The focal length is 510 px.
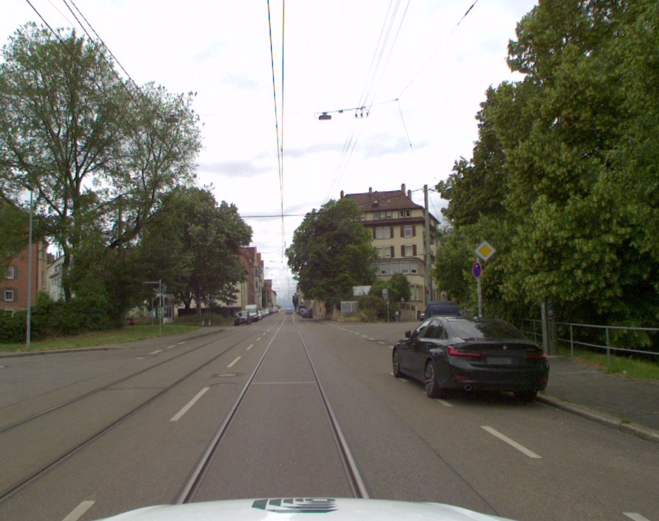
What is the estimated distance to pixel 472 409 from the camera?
7.85m

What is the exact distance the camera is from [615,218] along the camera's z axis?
13405 millimetres

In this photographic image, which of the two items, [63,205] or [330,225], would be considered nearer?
[63,205]

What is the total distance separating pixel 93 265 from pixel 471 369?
1164 inches

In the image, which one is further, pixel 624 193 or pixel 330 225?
pixel 330 225

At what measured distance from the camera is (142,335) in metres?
27.0

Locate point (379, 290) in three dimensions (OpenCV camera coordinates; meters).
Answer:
(6.18, 4.14, 68.07)

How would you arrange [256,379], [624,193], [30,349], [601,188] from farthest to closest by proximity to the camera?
[30,349]
[256,379]
[601,188]
[624,193]

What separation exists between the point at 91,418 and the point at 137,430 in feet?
4.22

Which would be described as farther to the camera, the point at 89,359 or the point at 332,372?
the point at 89,359

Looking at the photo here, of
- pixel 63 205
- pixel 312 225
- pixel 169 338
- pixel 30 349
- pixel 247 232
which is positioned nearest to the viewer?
pixel 30 349

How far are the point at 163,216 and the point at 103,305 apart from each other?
773 cm

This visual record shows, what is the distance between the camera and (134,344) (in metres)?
23.8

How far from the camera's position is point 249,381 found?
1038 cm

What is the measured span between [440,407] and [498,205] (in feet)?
52.2

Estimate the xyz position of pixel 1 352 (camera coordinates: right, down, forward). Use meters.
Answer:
(-15.58, 4.27, 22.55)

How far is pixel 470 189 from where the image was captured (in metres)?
24.0

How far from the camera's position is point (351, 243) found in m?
74.3

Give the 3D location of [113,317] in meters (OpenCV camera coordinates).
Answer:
(-15.15, 3.91, 33.89)

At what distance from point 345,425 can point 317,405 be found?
137 cm

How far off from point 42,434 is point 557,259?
1250 cm

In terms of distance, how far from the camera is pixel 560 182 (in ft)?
49.8

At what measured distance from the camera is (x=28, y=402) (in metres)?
8.44
